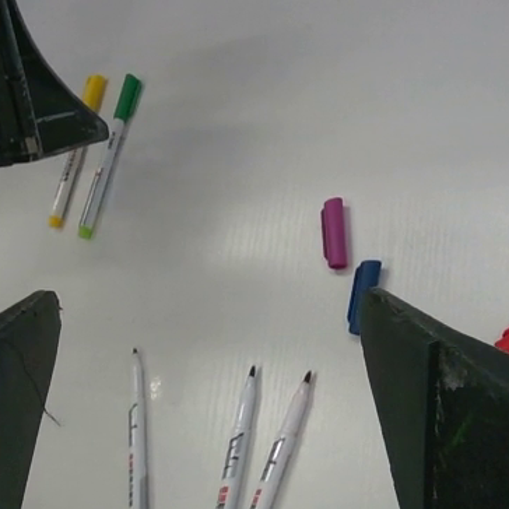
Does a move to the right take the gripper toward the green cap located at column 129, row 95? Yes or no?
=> No.
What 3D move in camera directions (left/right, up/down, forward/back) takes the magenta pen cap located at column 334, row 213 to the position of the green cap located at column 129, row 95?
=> Left 140 mm, up 103 mm and forward 125 mm.
